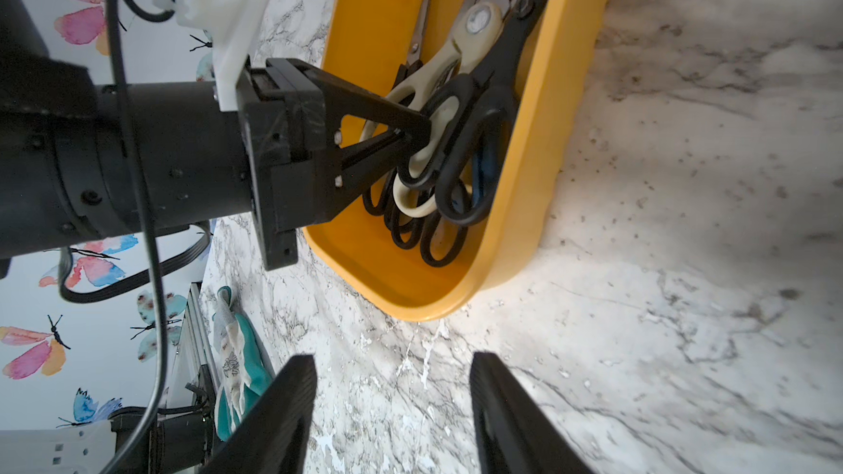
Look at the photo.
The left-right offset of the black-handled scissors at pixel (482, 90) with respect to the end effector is 4.6 cm to the right.
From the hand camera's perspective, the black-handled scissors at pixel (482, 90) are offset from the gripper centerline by 5.9 cm up.
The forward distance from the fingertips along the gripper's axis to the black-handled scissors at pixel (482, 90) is 9.7 cm.
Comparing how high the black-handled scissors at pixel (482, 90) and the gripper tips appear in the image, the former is higher.
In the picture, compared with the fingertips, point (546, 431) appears lower.
